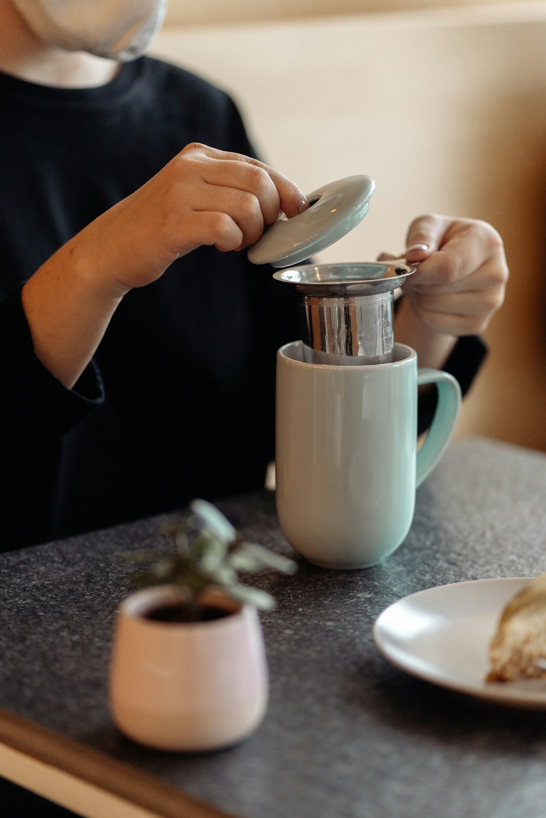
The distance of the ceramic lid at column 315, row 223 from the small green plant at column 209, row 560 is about 24 cm.
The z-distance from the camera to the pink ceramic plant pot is 62 cm.
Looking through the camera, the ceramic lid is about 78 cm away.
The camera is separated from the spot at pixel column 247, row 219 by 80 cm.
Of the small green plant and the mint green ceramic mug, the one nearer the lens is the small green plant.
